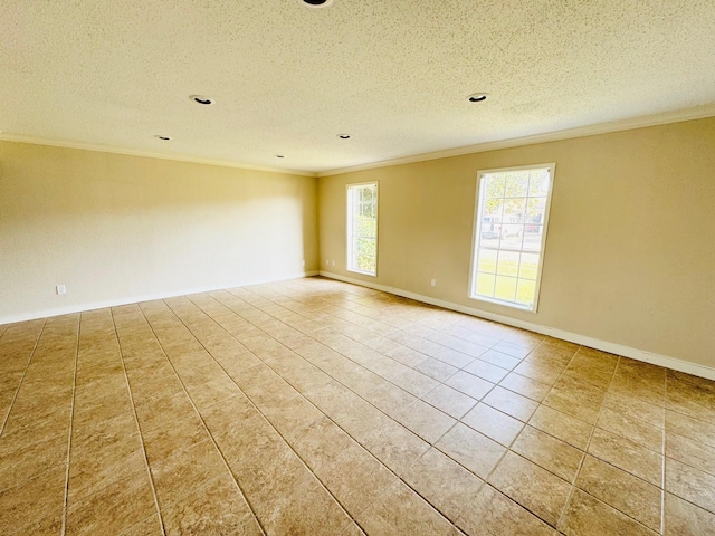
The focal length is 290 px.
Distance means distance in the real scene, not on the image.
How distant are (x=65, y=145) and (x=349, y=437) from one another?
5.27m

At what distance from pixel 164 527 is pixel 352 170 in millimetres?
5688

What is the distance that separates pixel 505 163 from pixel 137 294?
601cm

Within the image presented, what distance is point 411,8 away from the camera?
1.41 meters

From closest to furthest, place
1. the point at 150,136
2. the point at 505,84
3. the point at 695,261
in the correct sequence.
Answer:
the point at 505,84
the point at 695,261
the point at 150,136

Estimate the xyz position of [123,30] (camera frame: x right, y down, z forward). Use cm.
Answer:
(-129, -131, 159)

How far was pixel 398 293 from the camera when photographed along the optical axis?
5.48 m

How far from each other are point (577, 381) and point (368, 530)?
234 centimetres

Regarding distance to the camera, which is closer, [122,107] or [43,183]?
[122,107]

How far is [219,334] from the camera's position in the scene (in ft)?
11.8

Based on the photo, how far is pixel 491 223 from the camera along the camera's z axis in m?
4.10

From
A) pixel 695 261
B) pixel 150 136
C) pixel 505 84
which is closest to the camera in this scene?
pixel 505 84

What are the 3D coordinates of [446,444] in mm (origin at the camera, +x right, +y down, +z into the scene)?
(584, 1165, 1890)

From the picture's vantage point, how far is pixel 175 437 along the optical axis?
76.1 inches

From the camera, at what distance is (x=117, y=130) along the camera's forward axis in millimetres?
3406

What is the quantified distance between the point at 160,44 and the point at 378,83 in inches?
55.8

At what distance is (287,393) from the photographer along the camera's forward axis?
2.42 meters

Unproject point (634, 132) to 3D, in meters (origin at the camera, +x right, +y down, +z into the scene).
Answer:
(2.78, -1.37, 2.89)

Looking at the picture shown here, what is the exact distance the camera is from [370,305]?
15.8 feet

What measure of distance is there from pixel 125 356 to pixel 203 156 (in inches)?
138

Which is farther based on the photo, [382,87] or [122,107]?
[122,107]

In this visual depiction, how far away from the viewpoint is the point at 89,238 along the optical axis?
14.0ft

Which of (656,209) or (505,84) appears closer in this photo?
(505,84)
